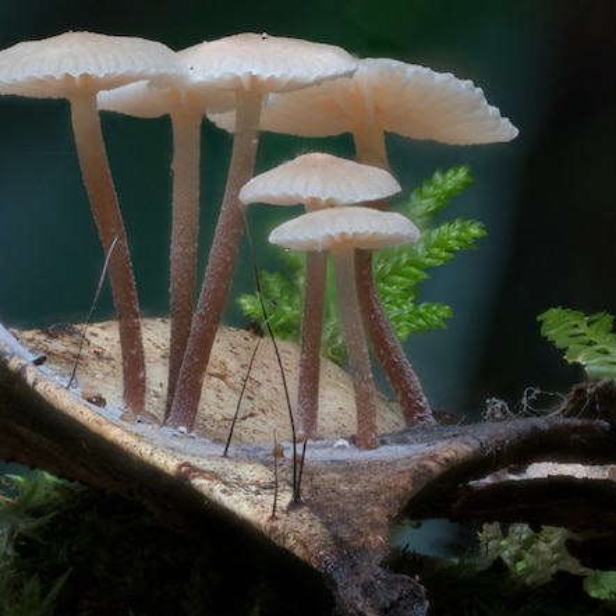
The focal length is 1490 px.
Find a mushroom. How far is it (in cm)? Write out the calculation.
Location: (248, 89)
Edge pixels: (176, 427), (271, 36)
Span in pixels = √((271 - 176)² + (427 - 36)²) = 402 px
Real span ≈ 2.0 cm
Depth = focal length · real span / span in pixels = 1490 · 2.0 / 402 = 7.4 cm
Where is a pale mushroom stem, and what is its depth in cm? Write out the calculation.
Location: (216, 266)
Edge pixels: (180, 425), (255, 91)
Span in pixels = √((255 - 180)² + (425 - 91)²) = 342 px
Real span ≈ 1.8 cm
Depth = focal length · real span / span in pixels = 1490 · 1.8 / 342 = 7.8 cm
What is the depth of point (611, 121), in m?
0.108
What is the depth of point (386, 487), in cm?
5.7
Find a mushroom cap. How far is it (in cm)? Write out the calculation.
Location: (389, 106)
Edge pixels: (213, 120), (514, 128)
Span in pixels = √((514 - 213)² + (128 - 120)²) = 301 px
Real span ≈ 1.6 cm
Depth = focal length · real span / span in pixels = 1490 · 1.6 / 301 = 7.9 cm
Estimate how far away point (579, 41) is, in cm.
10.7
